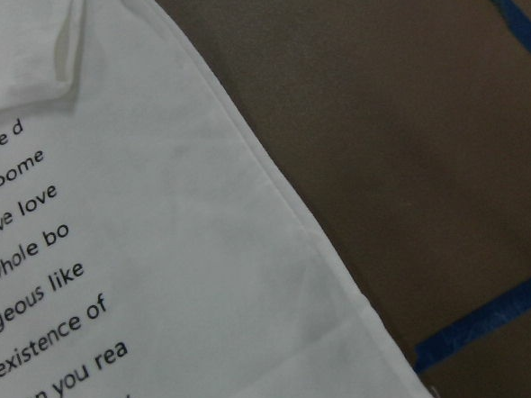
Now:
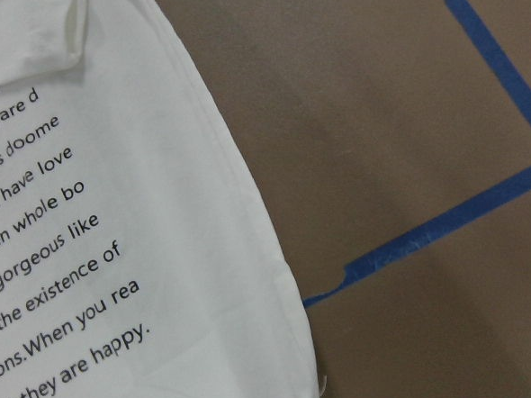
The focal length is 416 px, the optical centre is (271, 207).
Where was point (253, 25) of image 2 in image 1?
[285, 66]
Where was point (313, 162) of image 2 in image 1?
[367, 220]
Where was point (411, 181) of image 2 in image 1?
[488, 239]
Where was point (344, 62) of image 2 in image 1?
[394, 103]
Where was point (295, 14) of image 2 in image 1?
[333, 52]
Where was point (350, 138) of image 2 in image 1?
[409, 190]
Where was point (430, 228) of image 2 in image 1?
[517, 296]
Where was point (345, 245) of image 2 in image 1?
[414, 320]
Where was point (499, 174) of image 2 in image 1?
out of view
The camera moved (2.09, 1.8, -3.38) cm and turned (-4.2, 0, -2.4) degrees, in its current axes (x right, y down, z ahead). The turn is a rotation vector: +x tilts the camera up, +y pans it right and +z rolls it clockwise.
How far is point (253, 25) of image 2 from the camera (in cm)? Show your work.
Match in image 1: (285, 66)
Lens distortion: small
Without the rotation = (285, 66) rotated by (4.2, 0, 2.4) degrees = (292, 32)
Shift in x = 292 - 253 = 39 px
Pixels from centre = 292 - 271 = 21 px
Depth = (focal length · move right - pixels from centre · move ahead) / shift = (416 · 2.09 - 21 · (-3.38)) / 39 = (869.44 - (-70.98)) / 39 = 940.42 / 39 = 24.1 cm
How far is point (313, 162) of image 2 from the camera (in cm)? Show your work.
Match in image 1: (367, 220)
Lens distortion: small
Without the rotation = (367, 220) rotated by (4.2, 0, 2.4) degrees = (367, 194)
Shift in x = 367 - 313 = 54 px
Pixels from centre = 367 - 271 = 96 px
Depth = (focal length · move right - pixels from centre · move ahead) / shift = (416 · 2.09 - 96 · (-3.38)) / 54 = (869.44 - (-324.48)) / 54 = 1193.92 / 54 = 22.1 cm
